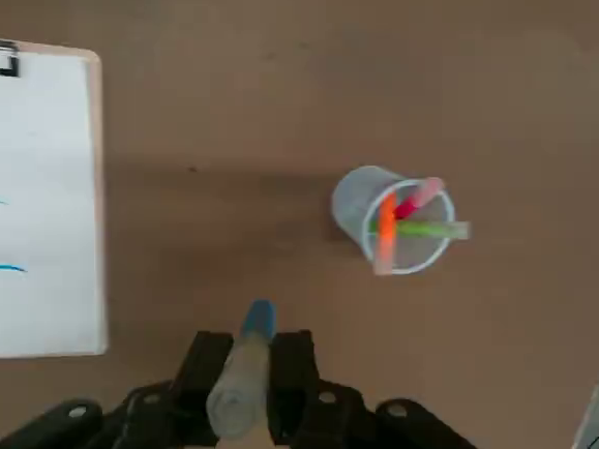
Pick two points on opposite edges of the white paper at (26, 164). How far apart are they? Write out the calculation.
Physical size: about 31.0 cm
Edges: (26, 42), (26, 357)
Size in pixels = 357 - 42 = 315 px
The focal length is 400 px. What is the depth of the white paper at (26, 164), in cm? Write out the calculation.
Depth = focal length * physical size / size in pixels = 400 * 31.0 / 315 = 39.4 cm
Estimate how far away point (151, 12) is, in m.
0.348
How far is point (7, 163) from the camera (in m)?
0.358
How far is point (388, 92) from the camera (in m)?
0.412
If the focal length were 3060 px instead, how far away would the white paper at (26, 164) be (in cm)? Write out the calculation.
Depth = focal length * physical size / size in pixels = 3060 * 31.0 / 315 = 301.1 cm
